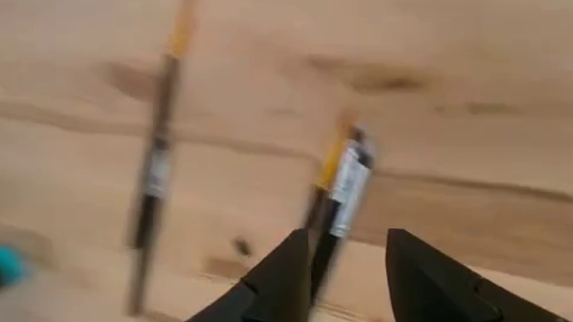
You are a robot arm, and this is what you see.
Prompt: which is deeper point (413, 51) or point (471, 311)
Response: point (413, 51)

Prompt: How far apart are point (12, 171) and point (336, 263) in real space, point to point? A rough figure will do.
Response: approximately 23cm

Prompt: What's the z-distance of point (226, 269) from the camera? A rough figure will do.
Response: approximately 23cm

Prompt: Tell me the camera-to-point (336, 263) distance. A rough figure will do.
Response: approximately 20cm

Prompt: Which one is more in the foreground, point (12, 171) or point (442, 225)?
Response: point (442, 225)

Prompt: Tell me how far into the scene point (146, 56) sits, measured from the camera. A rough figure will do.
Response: approximately 21cm

